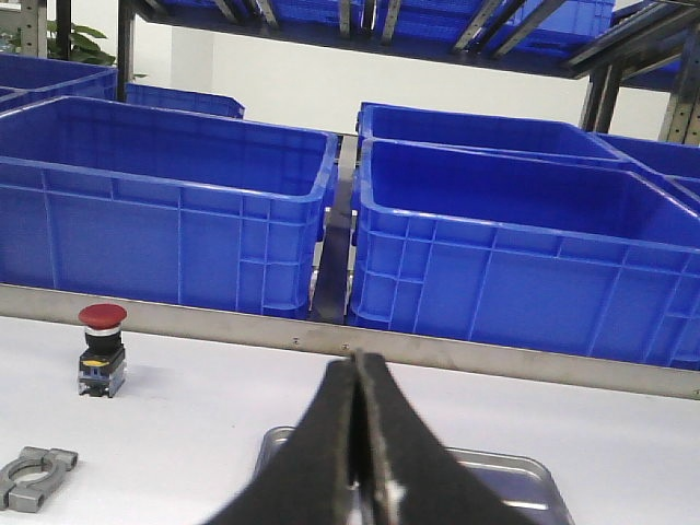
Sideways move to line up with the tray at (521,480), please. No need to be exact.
5 inches to the right
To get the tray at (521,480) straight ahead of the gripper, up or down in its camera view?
down
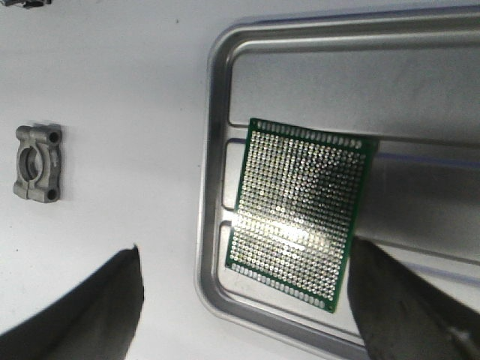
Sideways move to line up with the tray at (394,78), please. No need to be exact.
2 inches to the right
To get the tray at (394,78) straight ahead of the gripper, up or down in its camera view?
up
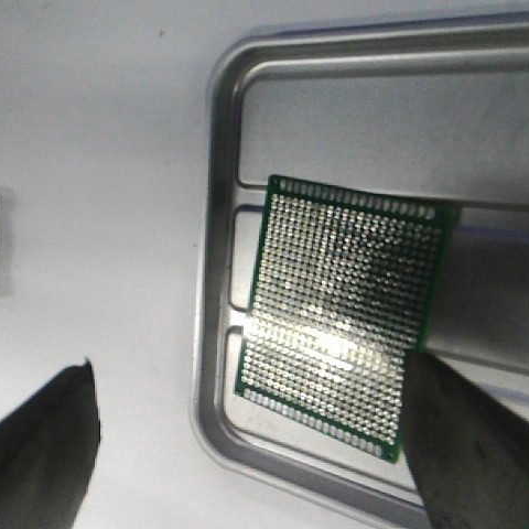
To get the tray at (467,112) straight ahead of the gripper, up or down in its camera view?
up
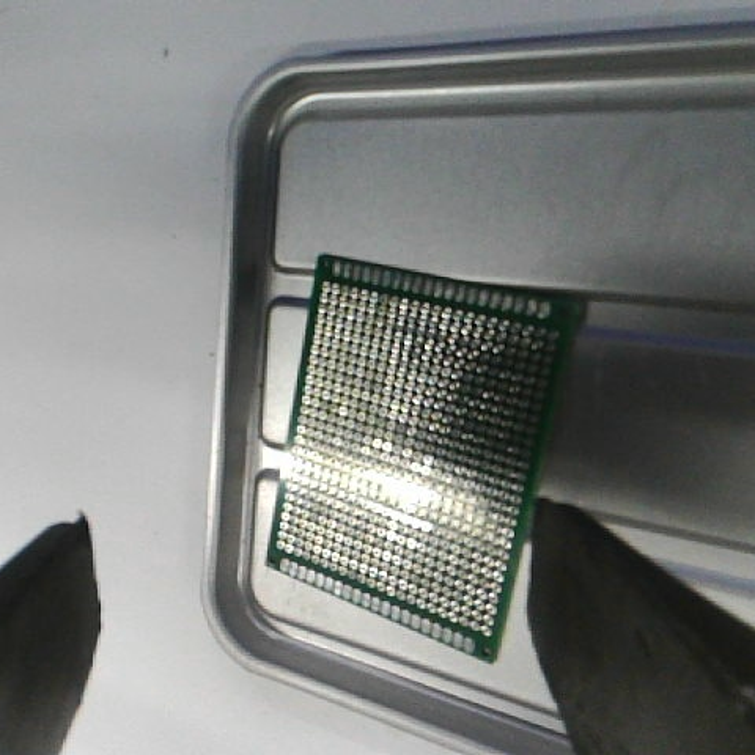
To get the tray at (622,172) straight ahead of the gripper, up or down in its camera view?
up
